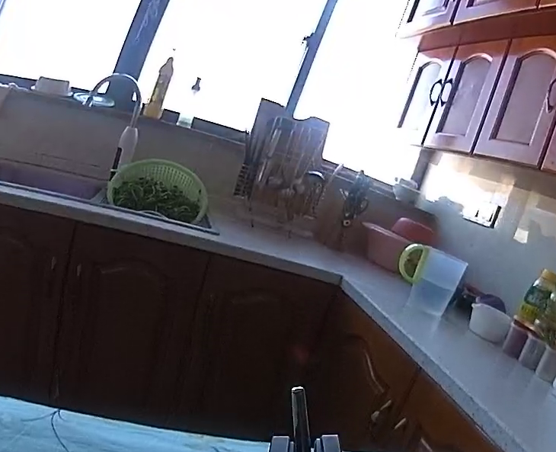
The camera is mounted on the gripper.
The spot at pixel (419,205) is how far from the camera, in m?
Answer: The depth is 1.924 metres.
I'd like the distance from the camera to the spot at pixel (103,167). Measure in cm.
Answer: 174.0 centimetres from the camera.
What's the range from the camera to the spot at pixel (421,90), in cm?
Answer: It's roughly 186.4 centimetres from the lens.
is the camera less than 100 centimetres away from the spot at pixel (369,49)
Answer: no
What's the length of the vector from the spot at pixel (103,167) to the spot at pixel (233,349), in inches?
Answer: I get 35.4 inches.
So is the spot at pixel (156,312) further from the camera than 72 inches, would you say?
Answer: no
